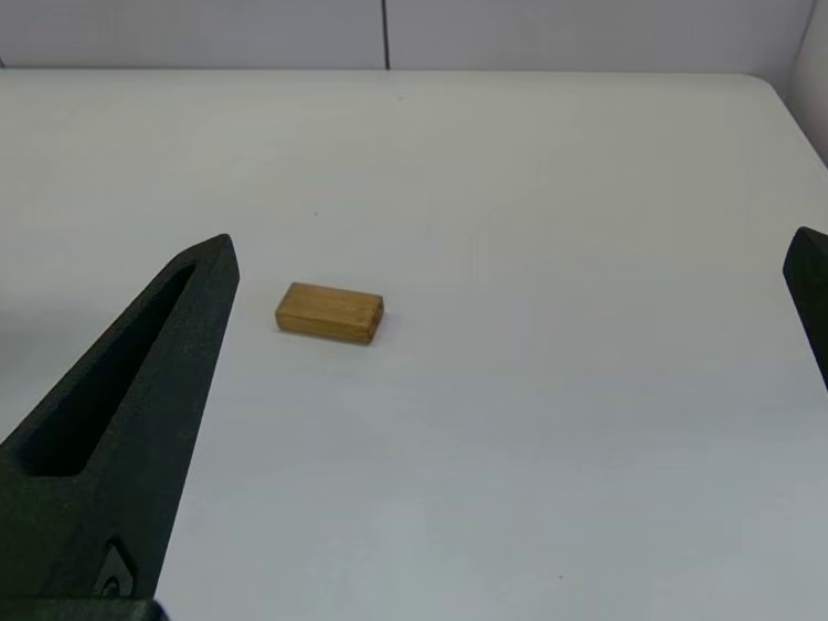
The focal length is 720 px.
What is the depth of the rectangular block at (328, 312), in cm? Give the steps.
True size ≈ 6.0 cm
Edges: (279, 305), (378, 320)
Apparent size = √((378 - 279)² + (320 - 305)²) = 100 px
Distance = focal length · true size / apparent size = 720 · 6.0 / 100 = 43.2 cm
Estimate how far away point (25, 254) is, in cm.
48.5
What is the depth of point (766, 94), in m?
0.653
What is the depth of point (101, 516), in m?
0.074
